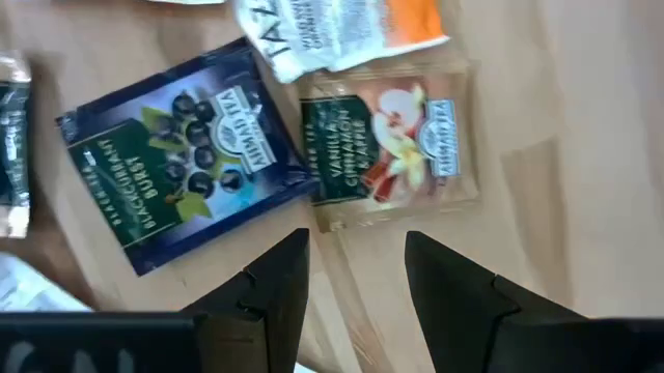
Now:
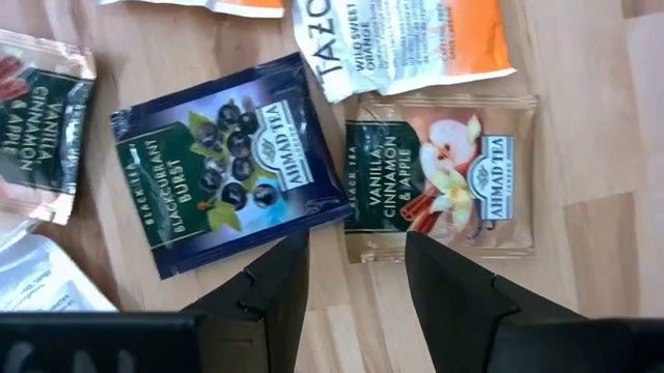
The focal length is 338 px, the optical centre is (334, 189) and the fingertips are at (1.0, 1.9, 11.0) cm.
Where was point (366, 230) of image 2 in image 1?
[332, 201]
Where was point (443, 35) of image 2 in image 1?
[382, 9]
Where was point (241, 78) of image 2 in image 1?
[190, 67]
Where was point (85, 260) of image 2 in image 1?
[53, 270]
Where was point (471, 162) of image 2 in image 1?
[419, 126]
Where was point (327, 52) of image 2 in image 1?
[273, 34]
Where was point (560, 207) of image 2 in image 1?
[498, 158]
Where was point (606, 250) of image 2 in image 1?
[538, 191]
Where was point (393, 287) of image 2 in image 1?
[365, 249]
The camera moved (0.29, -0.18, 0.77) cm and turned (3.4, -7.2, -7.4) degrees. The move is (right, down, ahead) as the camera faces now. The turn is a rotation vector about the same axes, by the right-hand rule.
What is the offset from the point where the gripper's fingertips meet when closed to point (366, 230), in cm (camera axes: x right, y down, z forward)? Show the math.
In image 1: (332, 201)
Lens distortion: small
Without the rotation = (332, 201) rotated by (-3.4, 7.2, 7.4) degrees = (372, 224)
Parallax in x = 372 − 366 = 6 px, too small to triangulate
Estimated depth ≈ 13.1 cm
Right of the camera = (x − centre x) × depth ÷ focal length = (366 − 334) × 13.1 ÷ 338 = 1.2 cm
Down from the camera = (y − centre y) × depth ÷ focal length = (230 − 189) × 13.1 ÷ 338 = 1.6 cm
From the fingertips = (right, down, depth) − fingertips = (1.2, 1.6, 13.1) − (1.0, 1.9, 11.0) = (0.2, -0.3, 2.1) cm
Would closing now pinch that exact spot? no
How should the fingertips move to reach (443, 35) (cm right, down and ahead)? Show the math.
In image 1: (382, 9)
Lens distortion: small
Without the rotation = (382, 9) rotated by (-3.4, 7.2, 7.4) degrees = (446, 39)
Parallax in y = 39 − 35 = 4 px, too small to triangulate
Estimated depth ≈ 12.8 cm
Right of the camera = (x − centre x) × depth ÷ focal length = (443 − 334) × 12.8 ÷ 338 = 4.1 cm
Down from the camera = (y − centre y) × depth ÷ focal length = (35 − 189) × 12.8 ÷ 338 = -5.8 cm
From the fingertips = (right, down, depth) − fingertips = (4.1, -5.8, 12.8) − (1.0, 1.9, 11.0) = (3.1, -7.7, 1.8) cm
Would closing now pinch that exact spot? no
